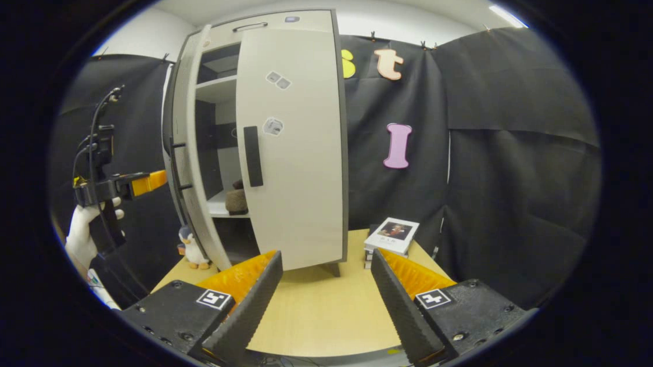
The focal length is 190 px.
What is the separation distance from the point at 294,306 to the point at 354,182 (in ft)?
2.59

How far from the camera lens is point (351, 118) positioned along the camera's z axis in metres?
0.98

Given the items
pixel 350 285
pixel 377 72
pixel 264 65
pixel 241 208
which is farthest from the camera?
pixel 377 72

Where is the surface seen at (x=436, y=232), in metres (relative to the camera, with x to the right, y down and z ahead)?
(0.807, 0.413, 1.151)

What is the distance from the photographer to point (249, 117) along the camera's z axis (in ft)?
1.22

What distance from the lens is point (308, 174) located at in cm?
46.6

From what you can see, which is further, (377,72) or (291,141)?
(377,72)

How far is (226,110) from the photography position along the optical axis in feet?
2.17

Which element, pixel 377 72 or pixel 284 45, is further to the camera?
pixel 377 72

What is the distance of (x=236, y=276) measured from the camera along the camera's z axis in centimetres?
9.3

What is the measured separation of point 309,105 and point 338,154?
0.16 m

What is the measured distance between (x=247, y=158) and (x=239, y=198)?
16.9cm

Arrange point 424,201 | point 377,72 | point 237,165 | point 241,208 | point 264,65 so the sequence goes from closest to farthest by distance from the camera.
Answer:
point 264,65 → point 241,208 → point 237,165 → point 377,72 → point 424,201

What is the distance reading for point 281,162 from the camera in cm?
43.3

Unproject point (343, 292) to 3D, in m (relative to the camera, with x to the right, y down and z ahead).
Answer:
(0.061, 0.427, 0.536)

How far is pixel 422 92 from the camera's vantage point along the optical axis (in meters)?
0.93

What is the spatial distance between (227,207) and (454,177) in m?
1.21

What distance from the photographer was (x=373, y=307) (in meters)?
0.45

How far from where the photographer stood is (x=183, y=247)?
635 mm

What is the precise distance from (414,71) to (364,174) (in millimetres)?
873

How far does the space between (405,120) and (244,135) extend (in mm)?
947

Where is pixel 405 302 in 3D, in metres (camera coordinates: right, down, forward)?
(0.040, 0.068, 0.068)

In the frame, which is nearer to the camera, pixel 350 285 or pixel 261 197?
pixel 261 197
